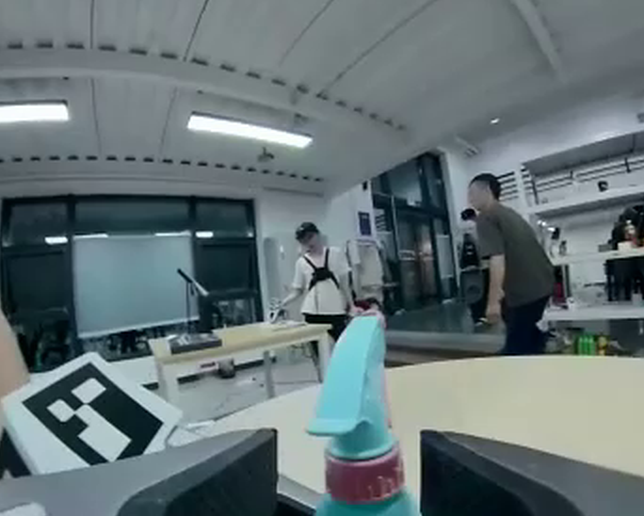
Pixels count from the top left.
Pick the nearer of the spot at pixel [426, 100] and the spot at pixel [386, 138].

the spot at pixel [426, 100]

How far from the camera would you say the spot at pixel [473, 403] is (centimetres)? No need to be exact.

Somewhere near 40 centimetres.

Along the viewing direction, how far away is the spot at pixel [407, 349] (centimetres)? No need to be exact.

I'd say 309 centimetres.

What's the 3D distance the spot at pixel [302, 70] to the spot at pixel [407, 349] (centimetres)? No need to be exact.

I'd say 303 centimetres.

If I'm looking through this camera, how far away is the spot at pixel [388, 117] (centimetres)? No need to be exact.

That's 302 centimetres.

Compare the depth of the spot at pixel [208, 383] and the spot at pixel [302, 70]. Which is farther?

Looks like the spot at pixel [208, 383].

